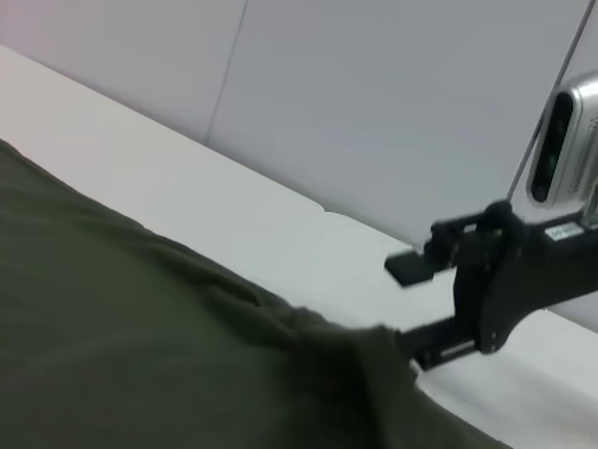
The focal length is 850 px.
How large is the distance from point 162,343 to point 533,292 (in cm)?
23.1

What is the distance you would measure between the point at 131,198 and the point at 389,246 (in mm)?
277

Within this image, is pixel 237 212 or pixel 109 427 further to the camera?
pixel 237 212

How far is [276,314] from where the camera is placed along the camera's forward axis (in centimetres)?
59.4

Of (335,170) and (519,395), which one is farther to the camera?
(335,170)

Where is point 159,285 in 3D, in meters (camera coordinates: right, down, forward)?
(-0.099, 0.043, 0.606)

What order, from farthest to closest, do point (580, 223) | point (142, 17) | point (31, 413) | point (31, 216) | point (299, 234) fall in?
1. point (142, 17)
2. point (299, 234)
3. point (31, 216)
4. point (580, 223)
5. point (31, 413)

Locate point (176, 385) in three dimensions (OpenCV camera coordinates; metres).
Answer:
(-0.070, 0.093, 0.488)

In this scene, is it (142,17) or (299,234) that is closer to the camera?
(299,234)

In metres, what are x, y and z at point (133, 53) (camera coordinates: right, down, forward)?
(-0.204, -0.211, 1.061)

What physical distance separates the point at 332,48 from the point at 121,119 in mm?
266

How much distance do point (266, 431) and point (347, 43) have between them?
0.558 meters

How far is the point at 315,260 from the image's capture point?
770mm

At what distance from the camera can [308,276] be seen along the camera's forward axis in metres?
0.726

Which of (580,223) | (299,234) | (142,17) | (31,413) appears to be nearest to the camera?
(31,413)

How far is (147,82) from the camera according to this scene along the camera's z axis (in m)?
1.059

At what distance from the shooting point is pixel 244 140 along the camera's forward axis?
3.301 ft

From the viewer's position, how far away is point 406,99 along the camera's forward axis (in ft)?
2.965

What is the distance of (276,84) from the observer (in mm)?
976

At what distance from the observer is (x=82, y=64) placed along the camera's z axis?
1.096 meters

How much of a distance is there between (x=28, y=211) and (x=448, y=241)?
1.101 ft

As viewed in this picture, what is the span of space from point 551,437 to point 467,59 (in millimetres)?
425

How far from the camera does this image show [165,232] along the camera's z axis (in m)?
0.714
